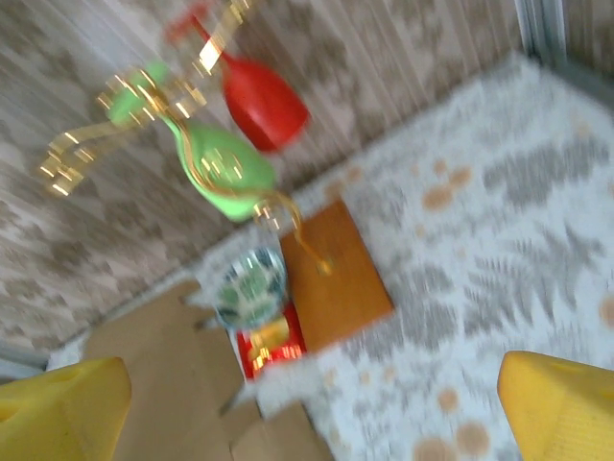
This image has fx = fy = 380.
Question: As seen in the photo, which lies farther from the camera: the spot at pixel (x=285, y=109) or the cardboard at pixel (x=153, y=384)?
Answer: The cardboard at pixel (x=153, y=384)

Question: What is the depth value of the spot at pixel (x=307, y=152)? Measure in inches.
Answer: 25.0 inches

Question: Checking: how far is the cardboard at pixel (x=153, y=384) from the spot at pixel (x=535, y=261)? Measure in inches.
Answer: 22.7 inches

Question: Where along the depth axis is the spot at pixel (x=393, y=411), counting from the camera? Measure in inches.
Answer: 15.2 inches

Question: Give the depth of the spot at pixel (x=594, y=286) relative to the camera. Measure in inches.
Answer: 13.7 inches

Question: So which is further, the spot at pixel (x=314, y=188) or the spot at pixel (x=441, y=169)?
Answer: The spot at pixel (x=314, y=188)

